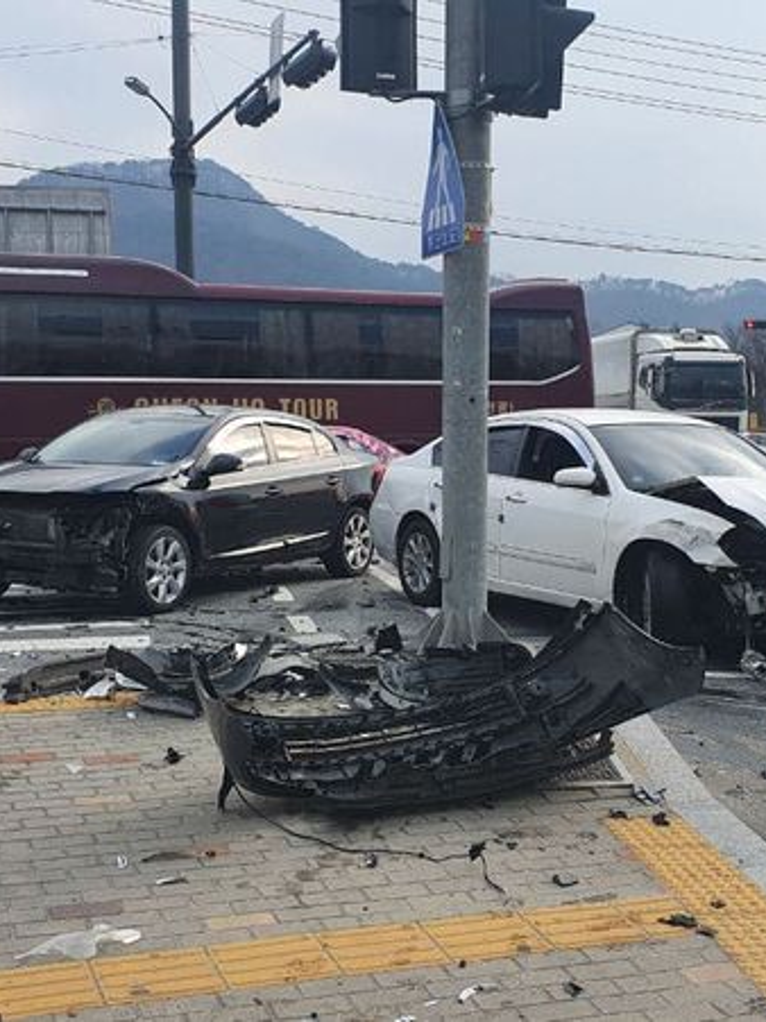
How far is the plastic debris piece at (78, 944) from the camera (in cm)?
439.5
